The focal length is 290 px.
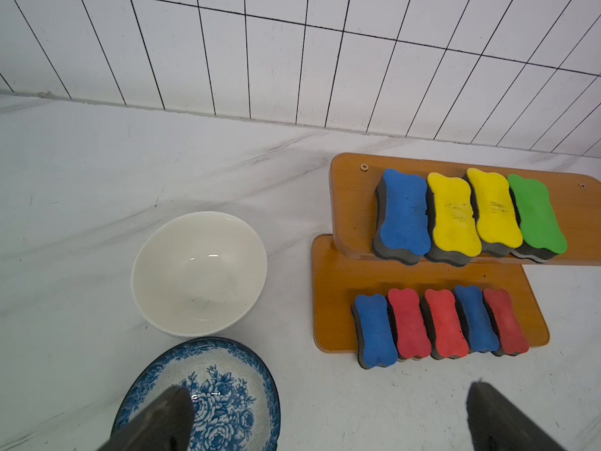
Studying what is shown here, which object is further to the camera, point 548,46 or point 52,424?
point 548,46

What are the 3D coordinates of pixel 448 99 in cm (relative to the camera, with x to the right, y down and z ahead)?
(24.9, -19.7, 47.4)

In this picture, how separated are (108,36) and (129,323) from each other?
0.355 metres

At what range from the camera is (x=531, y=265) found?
0.393 metres

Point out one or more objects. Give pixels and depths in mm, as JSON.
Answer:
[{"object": "white bowl", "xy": [161, 249], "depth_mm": 296}, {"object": "blue floral bowl", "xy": [269, 387], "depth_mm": 236}, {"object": "green whiteboard eraser", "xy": [535, 215], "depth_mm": 221}, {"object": "orange-brown shelf", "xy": [359, 186], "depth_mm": 241}]

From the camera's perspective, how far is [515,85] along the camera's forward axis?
454mm

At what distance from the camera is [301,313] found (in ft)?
1.060

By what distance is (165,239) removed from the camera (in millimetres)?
296

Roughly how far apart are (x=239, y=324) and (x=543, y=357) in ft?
1.191

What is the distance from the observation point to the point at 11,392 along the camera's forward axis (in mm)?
265

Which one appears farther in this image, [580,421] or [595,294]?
[595,294]

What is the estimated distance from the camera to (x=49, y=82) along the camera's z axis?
0.459m

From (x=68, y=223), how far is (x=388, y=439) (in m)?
0.406

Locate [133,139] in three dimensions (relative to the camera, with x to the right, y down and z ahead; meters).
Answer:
(-0.231, -0.112, 0.424)

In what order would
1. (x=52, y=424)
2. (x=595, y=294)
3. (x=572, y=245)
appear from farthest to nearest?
(x=595, y=294) → (x=52, y=424) → (x=572, y=245)

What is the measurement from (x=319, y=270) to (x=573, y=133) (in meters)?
0.575

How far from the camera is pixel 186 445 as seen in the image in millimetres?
95

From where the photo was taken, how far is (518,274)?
1.224ft
